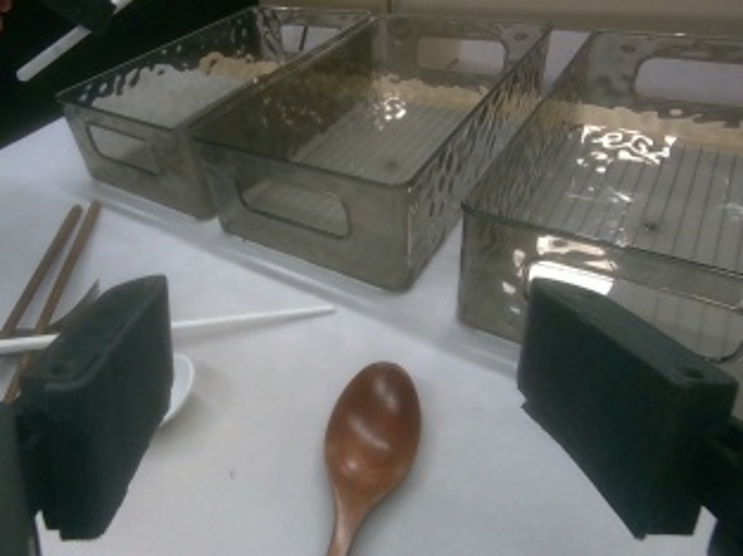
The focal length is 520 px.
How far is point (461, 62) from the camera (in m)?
0.461
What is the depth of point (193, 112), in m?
0.542
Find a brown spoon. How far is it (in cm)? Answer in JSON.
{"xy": [373, 428], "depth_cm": 22.6}
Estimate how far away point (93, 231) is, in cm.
40.4
